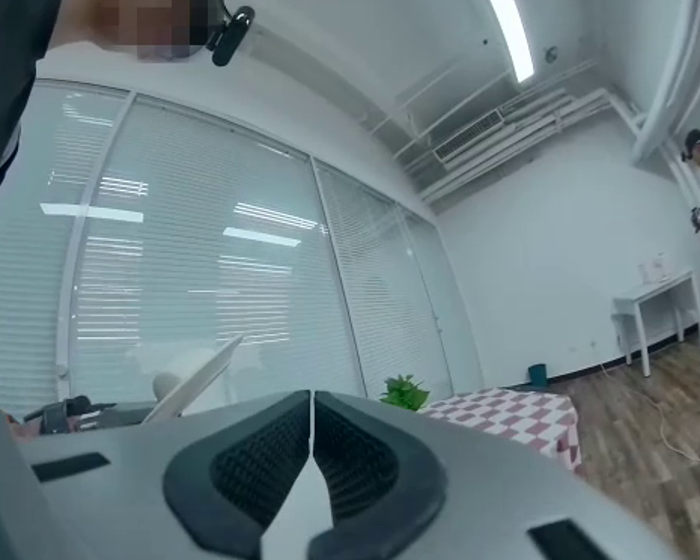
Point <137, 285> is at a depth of 49 cm.
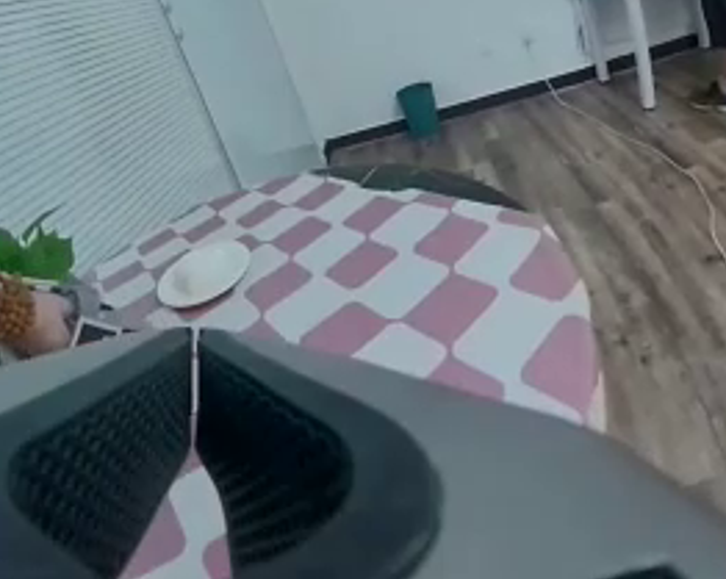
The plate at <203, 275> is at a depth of 52 cm.
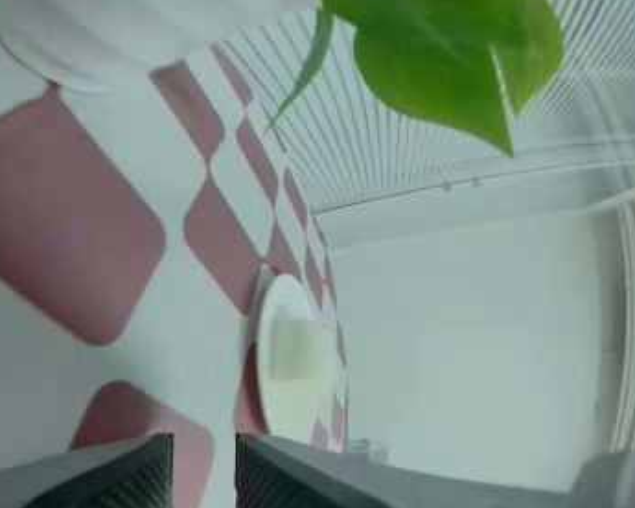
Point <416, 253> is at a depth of 196 cm.
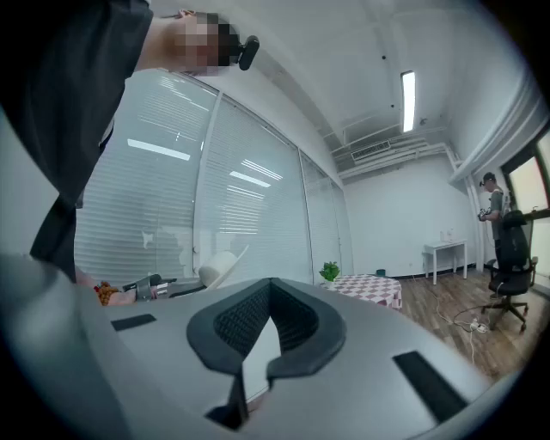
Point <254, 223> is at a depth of 82 cm.
